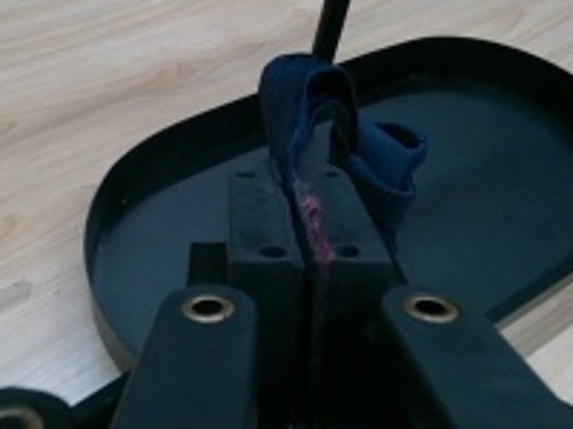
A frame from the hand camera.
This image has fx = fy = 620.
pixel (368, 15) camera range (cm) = 43.5
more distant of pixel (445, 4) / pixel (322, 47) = pixel (445, 4)
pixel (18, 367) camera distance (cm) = 23.8
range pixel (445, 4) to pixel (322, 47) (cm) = 20.6
